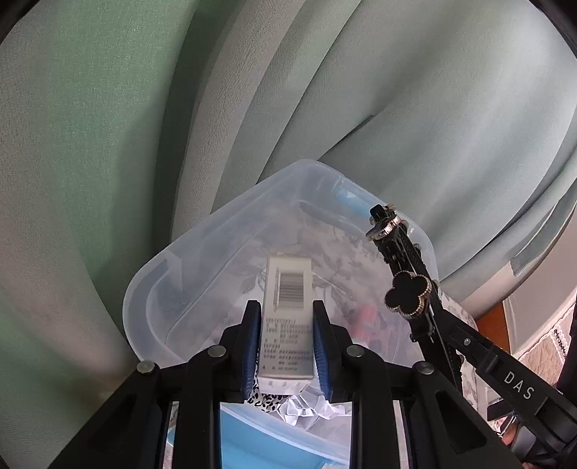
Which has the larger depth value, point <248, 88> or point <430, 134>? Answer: point <430, 134>
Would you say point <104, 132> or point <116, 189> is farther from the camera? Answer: point <116, 189>
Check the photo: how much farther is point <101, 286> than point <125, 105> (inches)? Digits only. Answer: 4.1
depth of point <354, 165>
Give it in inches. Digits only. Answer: 14.1
